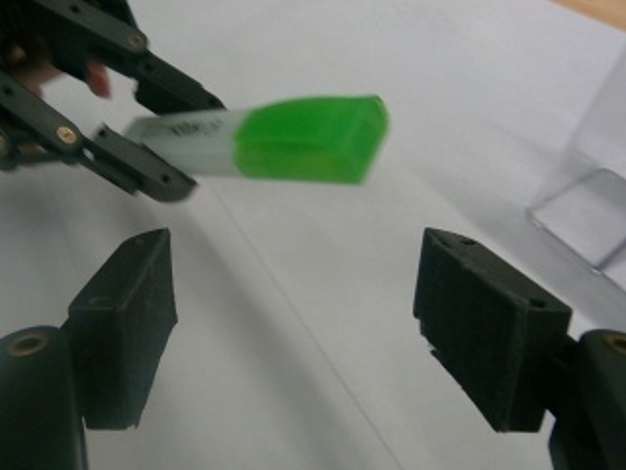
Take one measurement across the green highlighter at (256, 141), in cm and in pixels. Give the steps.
Physical size: about 2.0 cm
Edges: (256, 108), (256, 177)
Size in the image = 177 - 108 = 69 px
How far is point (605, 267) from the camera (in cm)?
19.6
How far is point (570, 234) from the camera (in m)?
0.21
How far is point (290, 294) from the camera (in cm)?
21.5
